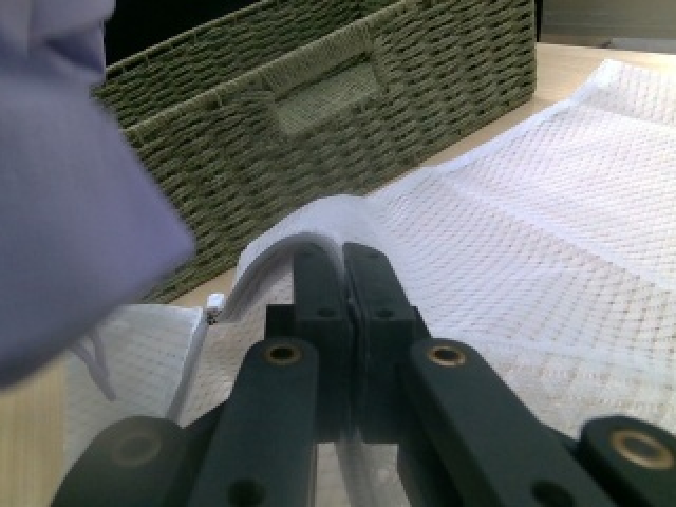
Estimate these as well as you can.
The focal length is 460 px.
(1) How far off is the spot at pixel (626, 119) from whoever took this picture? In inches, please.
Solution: 13.5 inches.
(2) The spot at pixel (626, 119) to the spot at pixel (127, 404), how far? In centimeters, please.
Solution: Approximately 37.9 centimeters.
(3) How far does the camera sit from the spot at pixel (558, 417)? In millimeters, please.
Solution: About 196 millimeters from the camera.
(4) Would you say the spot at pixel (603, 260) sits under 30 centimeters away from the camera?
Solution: Yep.
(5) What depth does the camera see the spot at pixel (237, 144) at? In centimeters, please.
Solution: Depth: 30.5 centimeters.
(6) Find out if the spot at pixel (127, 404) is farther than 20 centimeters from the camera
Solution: Yep.
